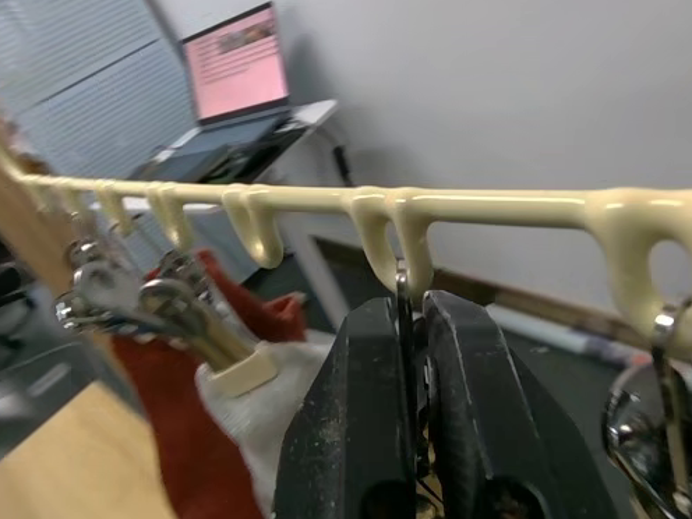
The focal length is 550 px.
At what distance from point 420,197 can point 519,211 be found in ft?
0.06

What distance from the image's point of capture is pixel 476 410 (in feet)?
0.21

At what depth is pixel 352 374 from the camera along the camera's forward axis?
71 millimetres

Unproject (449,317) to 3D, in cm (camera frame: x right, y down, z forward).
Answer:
(1.6, 0.9, 8.4)

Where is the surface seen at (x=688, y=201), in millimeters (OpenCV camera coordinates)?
(45, -8, 70)

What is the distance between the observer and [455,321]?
0.268ft

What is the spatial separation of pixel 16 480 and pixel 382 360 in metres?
0.67

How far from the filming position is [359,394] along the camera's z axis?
0.07m

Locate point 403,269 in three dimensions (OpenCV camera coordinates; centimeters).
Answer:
(1.1, 0.2, 9.9)

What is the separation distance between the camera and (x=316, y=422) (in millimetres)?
69

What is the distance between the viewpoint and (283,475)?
0.07 m

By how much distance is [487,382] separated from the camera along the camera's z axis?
6.9 centimetres

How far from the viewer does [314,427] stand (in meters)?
0.07

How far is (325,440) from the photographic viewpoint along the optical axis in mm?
65

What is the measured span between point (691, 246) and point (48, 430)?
728 millimetres
